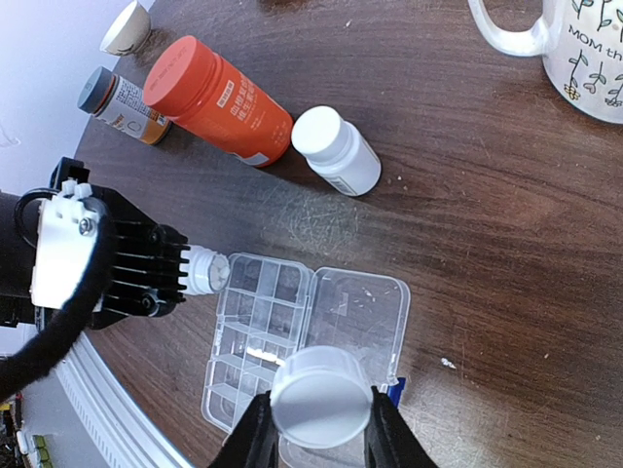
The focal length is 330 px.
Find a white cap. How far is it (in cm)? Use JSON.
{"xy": [321, 394], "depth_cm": 8.0}
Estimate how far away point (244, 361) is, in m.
0.221
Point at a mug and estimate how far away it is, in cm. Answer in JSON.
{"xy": [569, 34], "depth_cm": 10.6}
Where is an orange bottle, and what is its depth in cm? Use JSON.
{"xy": [193, 87], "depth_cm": 16.8}
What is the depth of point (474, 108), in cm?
18.2
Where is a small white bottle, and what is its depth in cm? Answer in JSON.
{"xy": [334, 148], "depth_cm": 16.1}
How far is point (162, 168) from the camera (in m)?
0.336
